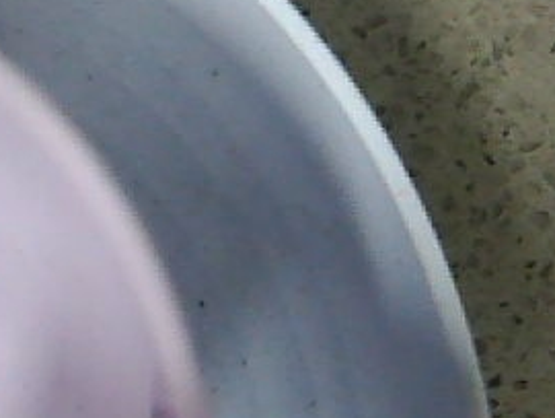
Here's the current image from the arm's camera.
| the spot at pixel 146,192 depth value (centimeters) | 15 |
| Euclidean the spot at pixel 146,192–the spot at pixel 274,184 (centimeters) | 2 |
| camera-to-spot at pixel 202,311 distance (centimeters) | 15 |
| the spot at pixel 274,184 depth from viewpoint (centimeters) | 14 |
